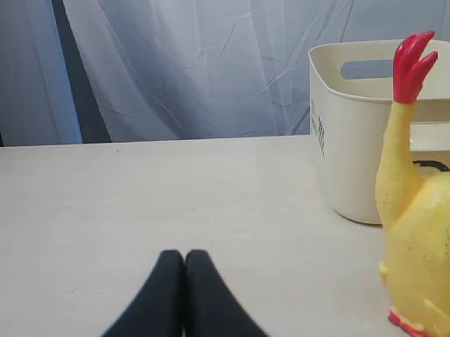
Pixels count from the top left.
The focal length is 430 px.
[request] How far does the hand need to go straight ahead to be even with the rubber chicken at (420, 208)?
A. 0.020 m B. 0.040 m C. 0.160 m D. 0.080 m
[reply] C. 0.160 m
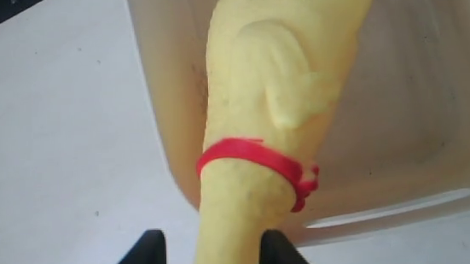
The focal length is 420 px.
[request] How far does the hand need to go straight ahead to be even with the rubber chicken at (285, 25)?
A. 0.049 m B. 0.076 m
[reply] B. 0.076 m
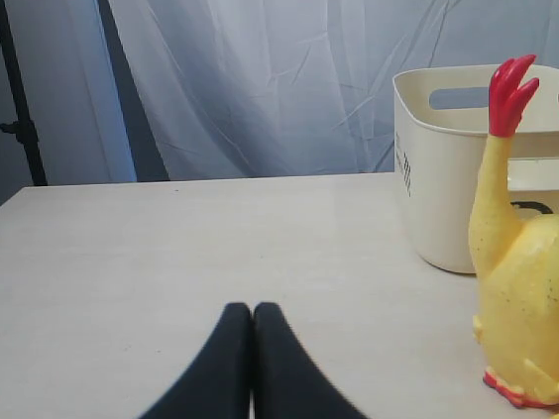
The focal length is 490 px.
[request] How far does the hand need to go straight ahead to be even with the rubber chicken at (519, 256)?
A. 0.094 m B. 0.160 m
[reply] B. 0.160 m
